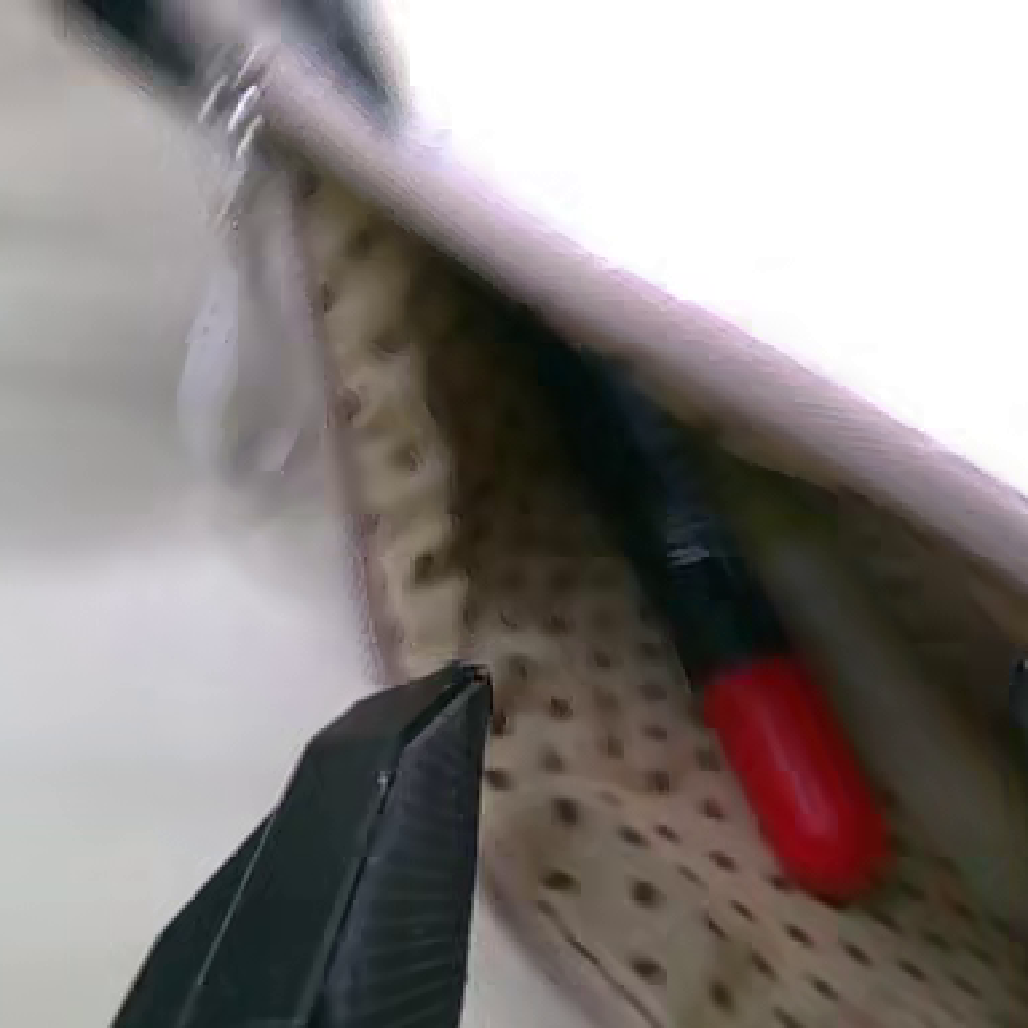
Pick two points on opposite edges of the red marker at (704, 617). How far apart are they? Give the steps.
Physical span ≈ 1.5 cm
Edges: (669, 636), (762, 588)
Apparent span = √((762 - 669)² + (636 - 588)²) = 105 px
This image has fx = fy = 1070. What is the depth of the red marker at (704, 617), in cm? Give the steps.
Distance from the camera = focal length × physical span / apparent span = 1070 × 1.5 / 105 = 15.3 cm
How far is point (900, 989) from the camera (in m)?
0.125
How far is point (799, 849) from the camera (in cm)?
13.8
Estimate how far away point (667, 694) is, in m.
0.156
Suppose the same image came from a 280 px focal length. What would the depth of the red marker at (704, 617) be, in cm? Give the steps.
Distance from the camera = focal length × physical span / apparent span = 280 × 1.5 / 105 = 4.0 cm
